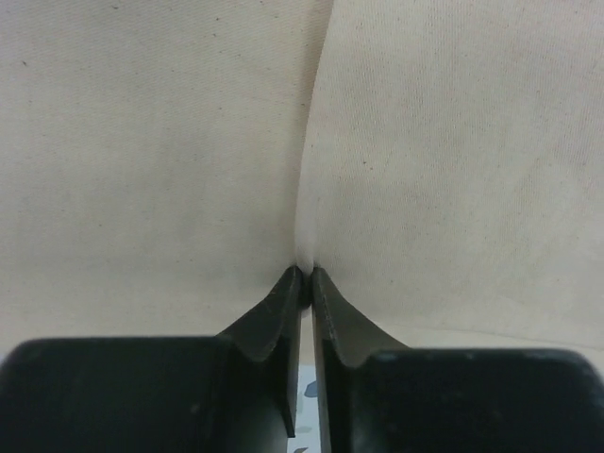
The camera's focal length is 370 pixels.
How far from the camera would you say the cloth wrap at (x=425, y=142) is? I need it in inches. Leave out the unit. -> 5.4
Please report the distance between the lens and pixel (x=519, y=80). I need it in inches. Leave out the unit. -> 5.2
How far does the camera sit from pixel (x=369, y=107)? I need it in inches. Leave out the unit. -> 5.1
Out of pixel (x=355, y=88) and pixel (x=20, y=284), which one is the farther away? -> pixel (x=20, y=284)
